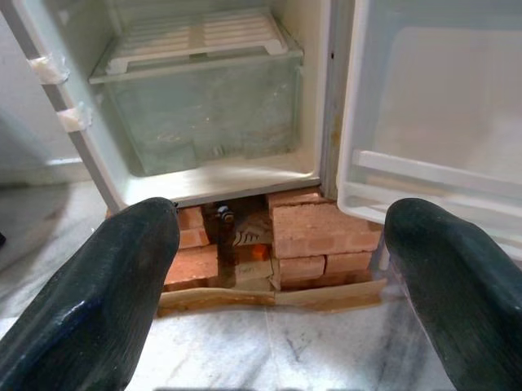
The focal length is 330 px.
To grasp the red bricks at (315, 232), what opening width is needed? 10.7 centimeters
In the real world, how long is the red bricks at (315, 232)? 20.3 centimeters
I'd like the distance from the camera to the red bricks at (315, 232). 64.6 centimeters
